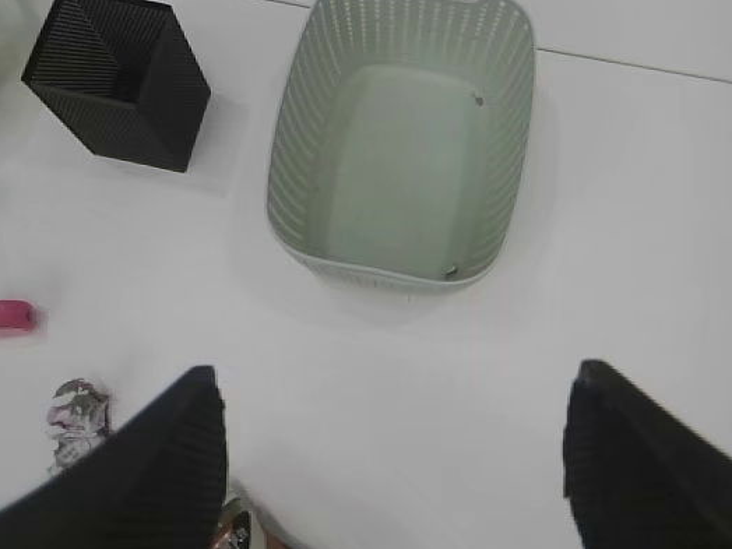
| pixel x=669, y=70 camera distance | 534 millimeters |
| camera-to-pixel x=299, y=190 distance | 482 millimeters |
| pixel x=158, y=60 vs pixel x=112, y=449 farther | pixel x=158, y=60 |
